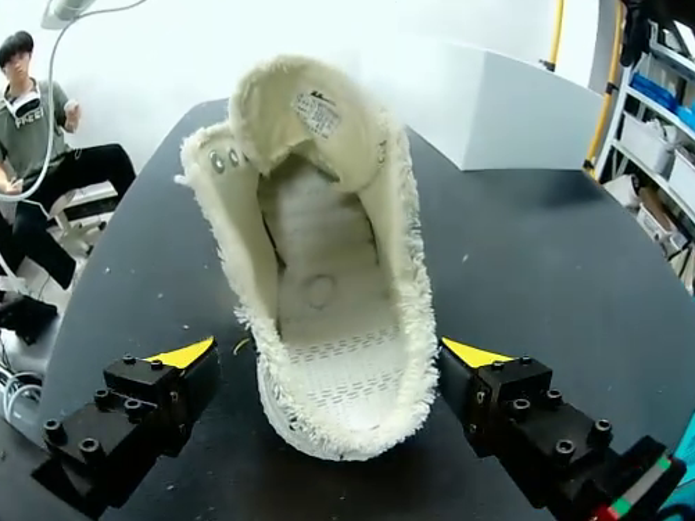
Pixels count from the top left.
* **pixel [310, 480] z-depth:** 102 mm
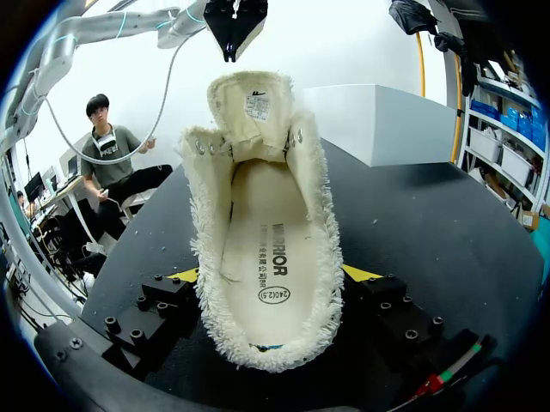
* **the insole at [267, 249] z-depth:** 115 mm
